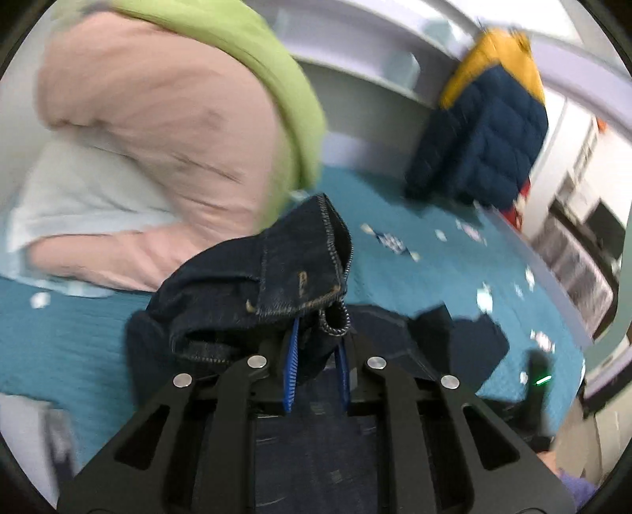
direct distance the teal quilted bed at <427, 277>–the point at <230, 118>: 20.9 inches
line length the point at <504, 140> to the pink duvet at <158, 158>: 38.6 inches
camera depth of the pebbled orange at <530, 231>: No pebbled orange visible
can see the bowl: No
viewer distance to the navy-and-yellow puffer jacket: 21.8 inches
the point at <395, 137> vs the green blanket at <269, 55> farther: The point at <395, 137>
